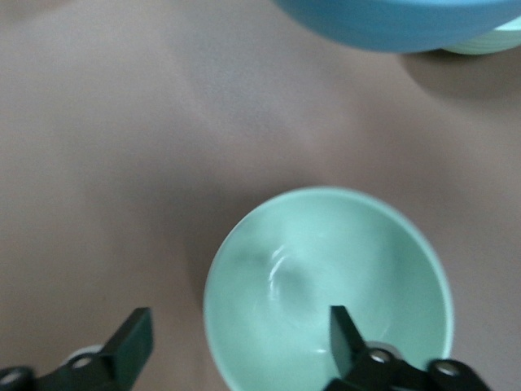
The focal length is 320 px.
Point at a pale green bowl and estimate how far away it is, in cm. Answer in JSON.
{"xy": [315, 248], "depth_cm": 22.9}
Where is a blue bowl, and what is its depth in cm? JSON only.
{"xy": [396, 26], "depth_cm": 14.9}
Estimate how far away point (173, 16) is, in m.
0.308
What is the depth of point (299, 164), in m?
0.260
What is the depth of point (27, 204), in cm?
27.3
